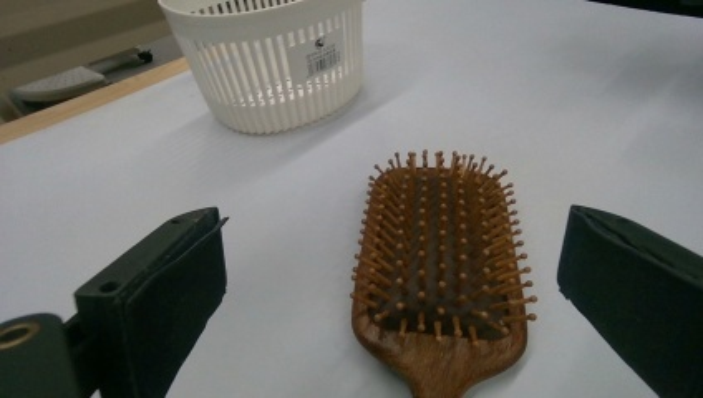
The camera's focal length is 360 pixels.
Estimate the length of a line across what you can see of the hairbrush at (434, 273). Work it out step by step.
Physical size ≈ 9.7 cm
Opposite edges: (353, 273), (529, 273)
Size in pixels = 529 - 353 = 176 px
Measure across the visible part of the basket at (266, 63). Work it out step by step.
Physical size ≈ 14.3 cm
Opposite edges: (189, 67), (362, 67)
Size in pixels = 362 - 189 = 173 px
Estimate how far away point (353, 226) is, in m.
0.232
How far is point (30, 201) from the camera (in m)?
0.274
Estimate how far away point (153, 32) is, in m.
1.277
